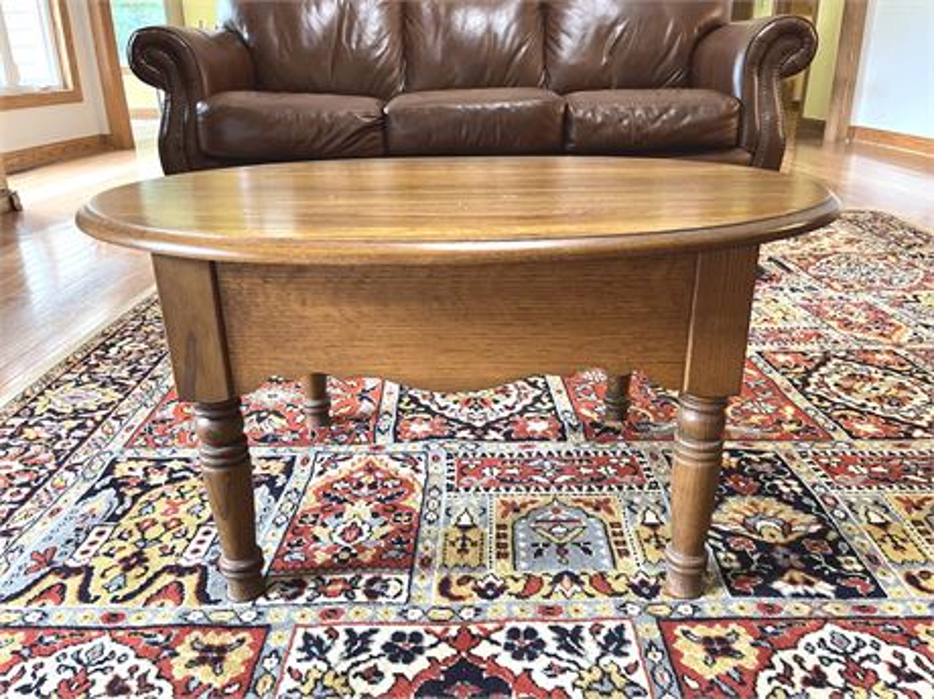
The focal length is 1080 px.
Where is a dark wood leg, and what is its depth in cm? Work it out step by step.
Position in the image: (230, 494)
Edge pixels: (216, 403), (248, 600)
Span in the image = sqrt((248 - 216)**2 + (600 - 403)**2) = 200 px
Actual span ~ 29.1 cm
Depth = focal length * actual span / span in the image = 1080 * 29.1 / 200 = 157.1 cm
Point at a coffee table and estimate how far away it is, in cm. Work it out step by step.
Position in the image: (461, 291)
Edge pixels: (96, 236), (833, 218)
Span in the image = sqrt((833 - 96)**2 + (236 - 218)**2) = 737 px
Actual span ~ 99.7 cm
Depth = focal length * actual span / span in the image = 1080 * 99.7 / 737 = 146.1 cm
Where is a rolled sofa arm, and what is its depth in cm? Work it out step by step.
Position in the image: (756, 76)
Edge pixels: (756, 21), (758, 165)
Span in the image = sqrt((758 - 756)**2 + (165 - 21)**2) = 144 px
Actual span ~ 42.0 cm
Depth = focal length * actual span / span in the image = 1080 * 42.0 / 144 = 315.0 cm
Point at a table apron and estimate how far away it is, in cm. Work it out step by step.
Position in the image: (457, 322)
Edge pixels: (226, 326), (689, 313)
Span in the image = sqrt((689 - 226)**2 + (326 - 313)**2) = 463 px
Actual span ~ 62.6 cm
Depth = focal length * actual span / span in the image = 1080 * 62.6 / 463 = 146.0 cm
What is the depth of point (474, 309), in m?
1.455
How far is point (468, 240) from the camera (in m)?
1.330
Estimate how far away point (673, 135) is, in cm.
319.4
